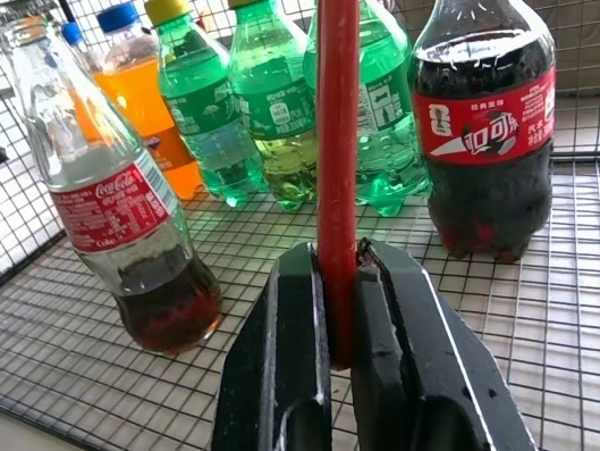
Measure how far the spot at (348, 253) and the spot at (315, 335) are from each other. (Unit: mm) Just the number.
19
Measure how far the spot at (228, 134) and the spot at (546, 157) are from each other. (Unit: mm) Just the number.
211
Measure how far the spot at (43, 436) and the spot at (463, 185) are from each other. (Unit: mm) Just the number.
246
